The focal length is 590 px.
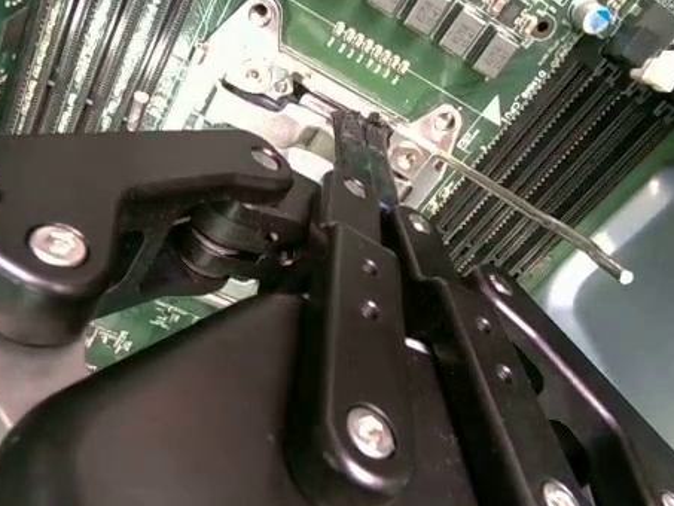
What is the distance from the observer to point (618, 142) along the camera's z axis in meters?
0.165

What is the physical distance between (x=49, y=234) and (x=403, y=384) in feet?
0.162

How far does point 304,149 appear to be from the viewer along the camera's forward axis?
6.22 inches

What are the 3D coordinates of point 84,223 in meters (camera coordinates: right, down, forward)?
(-0.033, -0.004, 0.075)

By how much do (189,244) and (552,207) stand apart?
0.374 ft

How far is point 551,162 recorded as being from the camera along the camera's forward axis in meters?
0.168

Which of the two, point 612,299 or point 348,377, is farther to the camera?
point 612,299

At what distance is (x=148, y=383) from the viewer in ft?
0.216

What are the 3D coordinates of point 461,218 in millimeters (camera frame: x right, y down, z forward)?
(37, -10, 178)

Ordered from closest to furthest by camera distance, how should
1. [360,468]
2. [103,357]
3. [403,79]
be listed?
[360,468]
[403,79]
[103,357]

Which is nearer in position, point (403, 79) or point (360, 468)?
point (360, 468)

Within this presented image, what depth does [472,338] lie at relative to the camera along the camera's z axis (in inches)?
3.80

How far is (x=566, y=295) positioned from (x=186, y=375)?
15.1cm

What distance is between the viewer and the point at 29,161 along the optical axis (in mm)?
79

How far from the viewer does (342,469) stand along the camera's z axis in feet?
0.205

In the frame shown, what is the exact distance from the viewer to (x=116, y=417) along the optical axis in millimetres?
60

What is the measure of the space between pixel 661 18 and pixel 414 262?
0.087m

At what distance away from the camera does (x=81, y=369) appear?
0.072 meters

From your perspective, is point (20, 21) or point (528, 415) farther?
point (20, 21)

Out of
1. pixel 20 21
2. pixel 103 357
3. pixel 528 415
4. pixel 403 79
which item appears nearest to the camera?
pixel 528 415

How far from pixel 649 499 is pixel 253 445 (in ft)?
0.210

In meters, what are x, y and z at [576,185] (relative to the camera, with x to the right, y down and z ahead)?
(0.069, -0.020, 0.173)

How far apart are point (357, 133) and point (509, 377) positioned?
0.262 feet
